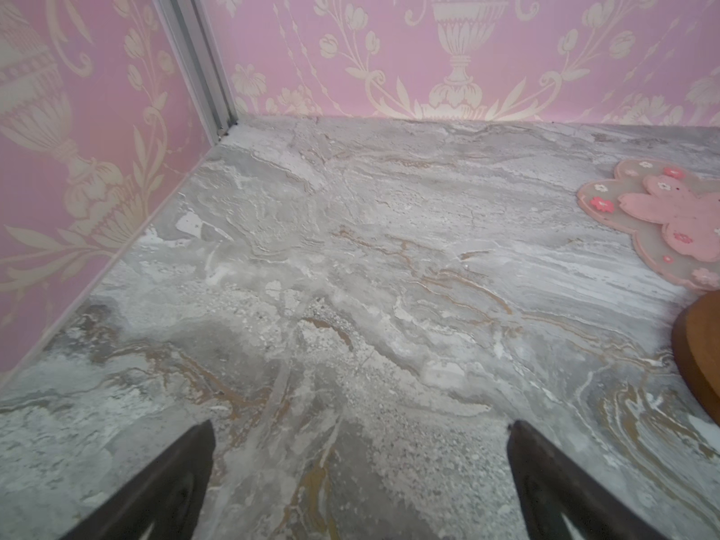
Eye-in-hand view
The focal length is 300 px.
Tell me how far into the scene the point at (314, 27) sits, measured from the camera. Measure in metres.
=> Somewhere near 0.355 m.
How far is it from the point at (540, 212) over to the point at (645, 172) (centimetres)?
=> Estimated: 12.1 cm.
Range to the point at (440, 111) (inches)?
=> Maybe 15.6 in.
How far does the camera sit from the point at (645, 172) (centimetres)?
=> Depth: 27.6 cm.
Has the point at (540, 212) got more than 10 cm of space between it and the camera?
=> yes
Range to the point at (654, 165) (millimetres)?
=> Around 282 mm.
